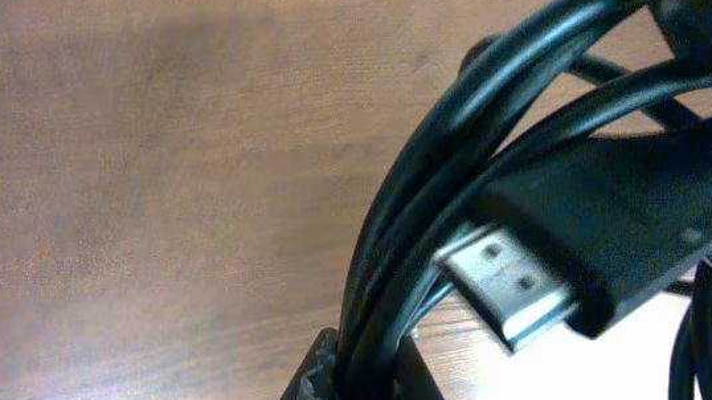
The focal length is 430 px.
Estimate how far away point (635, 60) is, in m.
0.35
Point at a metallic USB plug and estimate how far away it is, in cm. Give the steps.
Location: (523, 286)
Edges: (469, 235), (548, 328)
Apparent size = √((548 - 469)² + (328 - 235)²) = 122 px
Real size ≈ 1.8 cm
Distance from the camera = focal length · real size / apparent size = 430 · 1.8 / 122 = 6.3 cm
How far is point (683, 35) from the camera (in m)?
0.07
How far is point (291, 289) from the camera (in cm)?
33.2
